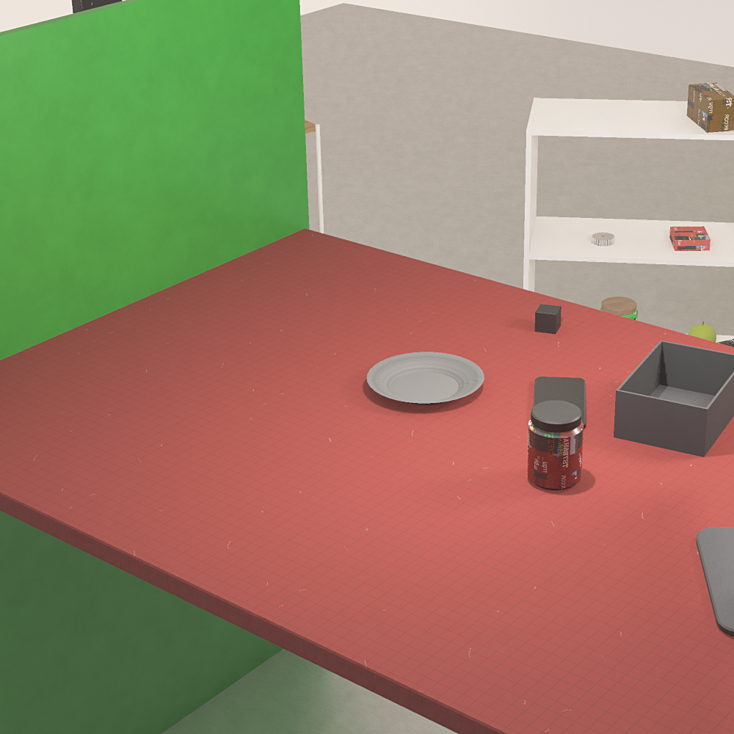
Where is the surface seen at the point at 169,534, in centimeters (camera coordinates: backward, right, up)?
(-196.1, -24.2, -20.6)

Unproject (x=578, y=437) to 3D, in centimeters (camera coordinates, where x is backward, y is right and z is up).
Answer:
(-200.8, 26.6, -8.8)

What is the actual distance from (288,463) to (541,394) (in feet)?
1.28

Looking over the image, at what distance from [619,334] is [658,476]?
445mm

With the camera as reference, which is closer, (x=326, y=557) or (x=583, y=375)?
(x=326, y=557)

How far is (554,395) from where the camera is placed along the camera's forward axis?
2259 millimetres

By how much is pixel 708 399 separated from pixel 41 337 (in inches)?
40.16

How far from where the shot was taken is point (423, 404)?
2.25 meters

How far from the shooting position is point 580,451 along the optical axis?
2.03m

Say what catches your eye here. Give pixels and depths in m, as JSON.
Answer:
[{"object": "jar", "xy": [555, 445], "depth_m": 2.001}, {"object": "plate", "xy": [425, 377], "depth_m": 2.331}]

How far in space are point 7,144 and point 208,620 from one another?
106.2cm

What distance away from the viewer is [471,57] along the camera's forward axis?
7.32 meters

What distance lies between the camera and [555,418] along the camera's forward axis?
2.00 metres

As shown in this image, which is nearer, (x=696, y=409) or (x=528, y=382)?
(x=696, y=409)

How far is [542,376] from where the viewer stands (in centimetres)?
231.5

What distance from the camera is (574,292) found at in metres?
4.81

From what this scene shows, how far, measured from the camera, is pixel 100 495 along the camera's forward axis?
80.74 inches
